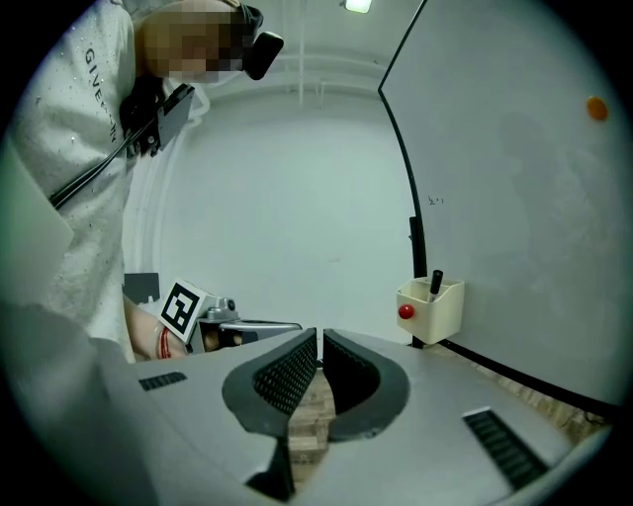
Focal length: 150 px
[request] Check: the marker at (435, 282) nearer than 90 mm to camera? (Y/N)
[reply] N
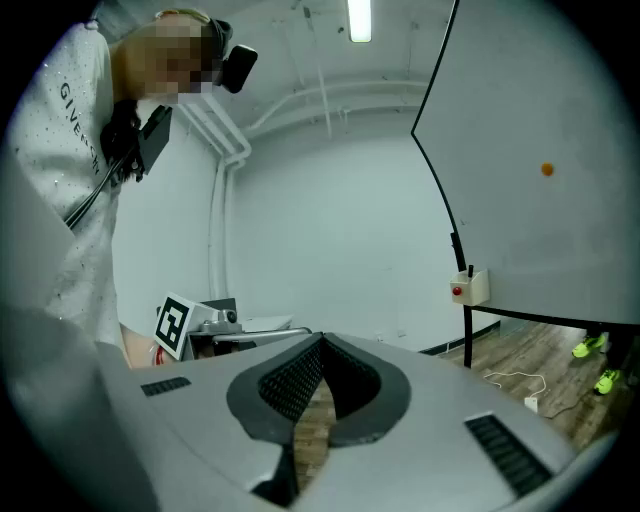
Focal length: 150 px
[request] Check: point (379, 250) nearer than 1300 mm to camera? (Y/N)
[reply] N
